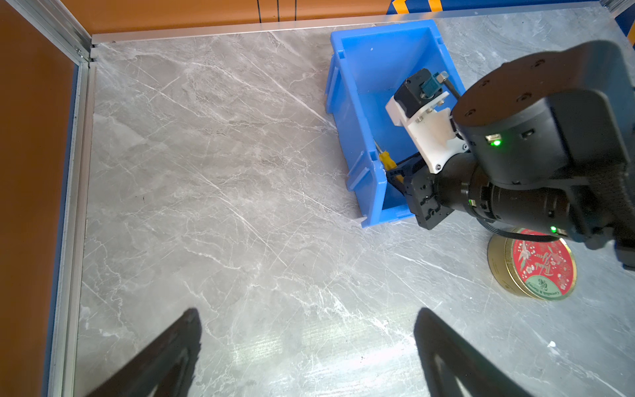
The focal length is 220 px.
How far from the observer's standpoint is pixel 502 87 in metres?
0.15

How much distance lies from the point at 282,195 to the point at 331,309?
0.17 metres

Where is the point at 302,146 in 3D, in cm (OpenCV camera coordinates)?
(-1.4, -7.7, 37.4)

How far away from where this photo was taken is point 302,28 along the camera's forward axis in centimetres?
43.8

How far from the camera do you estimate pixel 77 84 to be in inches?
15.90

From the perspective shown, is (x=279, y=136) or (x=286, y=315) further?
(x=279, y=136)

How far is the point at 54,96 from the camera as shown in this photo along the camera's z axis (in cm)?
37.4

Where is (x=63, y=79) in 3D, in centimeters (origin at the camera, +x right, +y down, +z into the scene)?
(-43.6, -19.0, 39.2)

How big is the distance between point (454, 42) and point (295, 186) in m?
0.45

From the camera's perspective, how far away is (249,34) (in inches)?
16.70

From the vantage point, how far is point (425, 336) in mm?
89

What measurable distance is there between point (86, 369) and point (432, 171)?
0.46 metres

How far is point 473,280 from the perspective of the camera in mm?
344

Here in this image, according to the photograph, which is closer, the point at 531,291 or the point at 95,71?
the point at 531,291

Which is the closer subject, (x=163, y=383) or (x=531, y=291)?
(x=163, y=383)

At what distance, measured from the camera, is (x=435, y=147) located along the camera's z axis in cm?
23.2

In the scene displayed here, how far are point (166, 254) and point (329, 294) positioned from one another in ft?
0.78

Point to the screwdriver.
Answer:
(385, 159)
